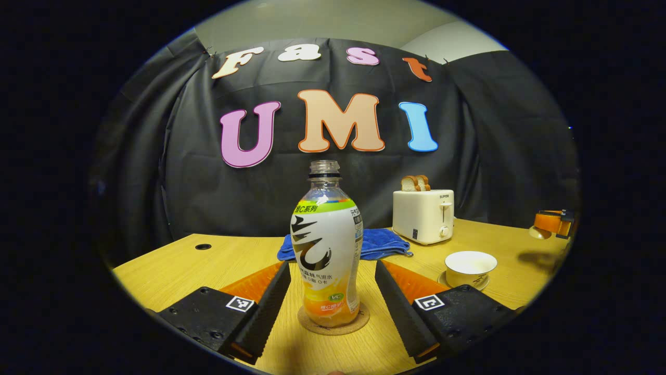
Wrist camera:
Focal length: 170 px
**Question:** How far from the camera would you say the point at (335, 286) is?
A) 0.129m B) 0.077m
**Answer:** A

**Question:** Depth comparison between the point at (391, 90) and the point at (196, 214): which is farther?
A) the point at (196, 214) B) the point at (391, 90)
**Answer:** B

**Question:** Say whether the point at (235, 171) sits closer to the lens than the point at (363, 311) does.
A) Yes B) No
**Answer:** B

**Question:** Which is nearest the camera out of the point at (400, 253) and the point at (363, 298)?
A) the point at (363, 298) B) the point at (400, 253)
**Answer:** A

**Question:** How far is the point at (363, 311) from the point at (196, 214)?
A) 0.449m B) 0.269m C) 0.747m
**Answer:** C

